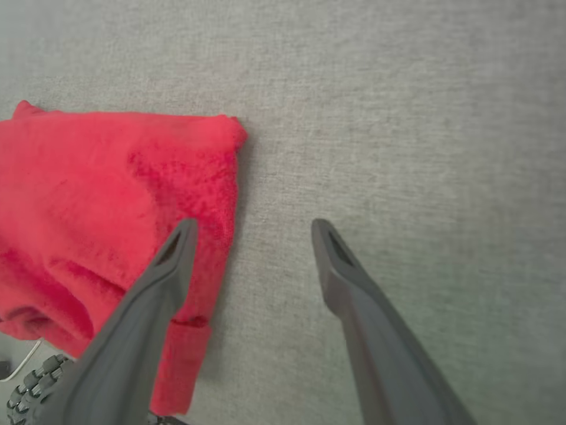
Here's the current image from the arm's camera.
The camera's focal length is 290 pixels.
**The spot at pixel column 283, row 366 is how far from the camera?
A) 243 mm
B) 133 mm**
B

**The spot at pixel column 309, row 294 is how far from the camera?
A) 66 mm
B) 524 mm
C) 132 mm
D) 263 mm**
C

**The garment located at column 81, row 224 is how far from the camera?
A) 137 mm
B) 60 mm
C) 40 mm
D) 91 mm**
A

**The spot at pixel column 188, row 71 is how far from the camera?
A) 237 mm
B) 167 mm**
B

